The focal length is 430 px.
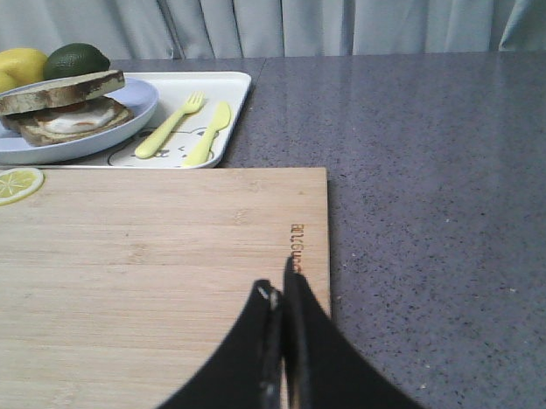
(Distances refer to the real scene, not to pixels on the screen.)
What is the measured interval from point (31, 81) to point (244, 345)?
2.171ft

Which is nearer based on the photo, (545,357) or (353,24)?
(545,357)

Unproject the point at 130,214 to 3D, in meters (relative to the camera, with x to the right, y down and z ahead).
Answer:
(-0.120, 0.008, 0.365)

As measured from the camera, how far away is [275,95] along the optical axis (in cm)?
59.2

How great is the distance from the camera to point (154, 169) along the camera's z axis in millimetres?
419

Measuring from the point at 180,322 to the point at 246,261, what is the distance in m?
0.063

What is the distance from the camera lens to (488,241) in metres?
0.338

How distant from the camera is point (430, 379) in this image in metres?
0.251

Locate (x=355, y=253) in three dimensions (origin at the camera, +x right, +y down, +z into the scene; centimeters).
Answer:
(6.4, 3.8, 33.6)

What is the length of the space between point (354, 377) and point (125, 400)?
0.204 meters

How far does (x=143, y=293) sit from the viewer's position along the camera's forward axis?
0.294 meters

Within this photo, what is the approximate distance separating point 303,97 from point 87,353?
16.73 inches

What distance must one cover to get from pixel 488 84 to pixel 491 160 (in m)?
0.201

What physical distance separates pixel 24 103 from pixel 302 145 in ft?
0.963

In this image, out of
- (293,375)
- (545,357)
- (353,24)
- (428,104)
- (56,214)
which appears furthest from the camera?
(353,24)

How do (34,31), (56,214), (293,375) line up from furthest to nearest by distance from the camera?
(34,31) > (56,214) > (293,375)

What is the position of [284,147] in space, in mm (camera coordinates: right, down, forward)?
(13, -64, 475)

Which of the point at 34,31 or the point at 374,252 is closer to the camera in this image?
the point at 374,252

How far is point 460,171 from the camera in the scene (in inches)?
16.36

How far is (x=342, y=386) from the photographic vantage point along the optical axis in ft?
0.223

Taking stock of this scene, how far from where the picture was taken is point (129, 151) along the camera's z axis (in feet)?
1.572

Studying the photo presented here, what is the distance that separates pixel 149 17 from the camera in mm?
706

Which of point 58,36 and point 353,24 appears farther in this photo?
point 58,36
